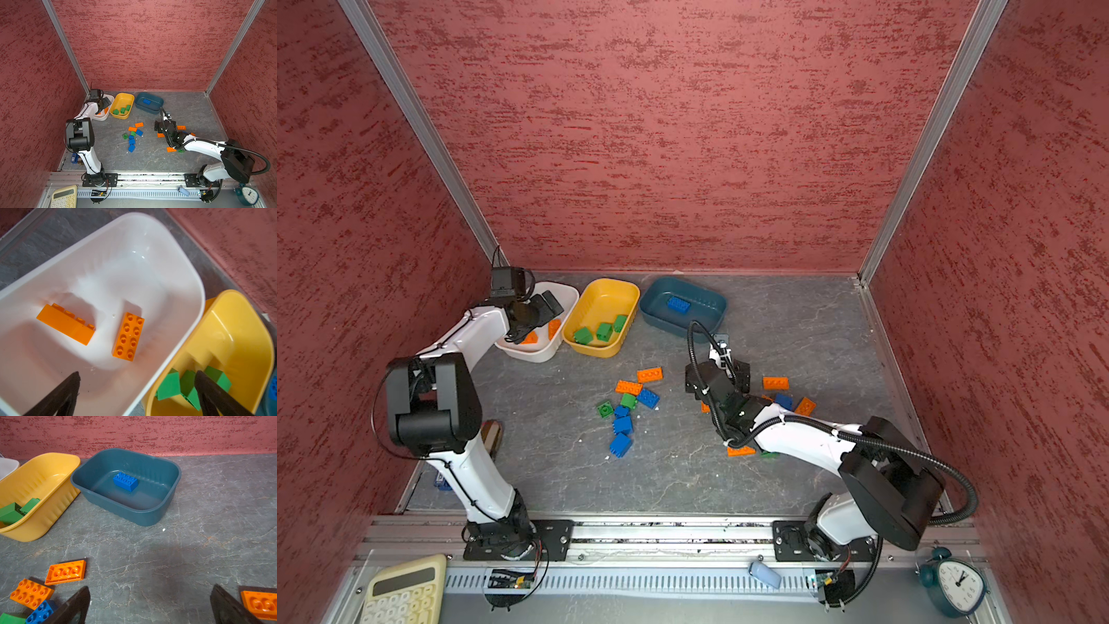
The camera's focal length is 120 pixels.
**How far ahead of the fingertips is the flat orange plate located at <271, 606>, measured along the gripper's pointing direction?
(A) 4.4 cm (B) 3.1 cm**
(A) 4.4 cm

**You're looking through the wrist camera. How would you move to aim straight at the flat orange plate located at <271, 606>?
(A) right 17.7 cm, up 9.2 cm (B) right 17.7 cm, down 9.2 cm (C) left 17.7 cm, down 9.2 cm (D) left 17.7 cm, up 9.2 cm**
(B) right 17.7 cm, down 9.2 cm

